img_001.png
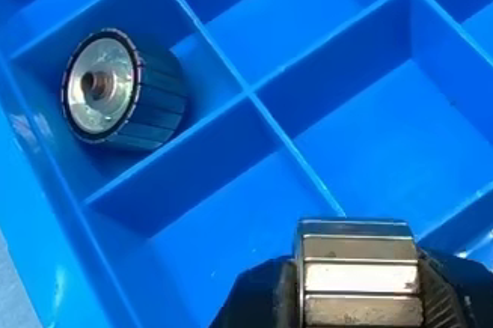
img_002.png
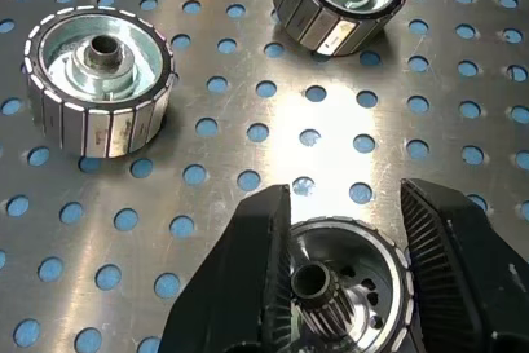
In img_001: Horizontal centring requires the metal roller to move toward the right.
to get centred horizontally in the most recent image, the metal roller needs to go right.
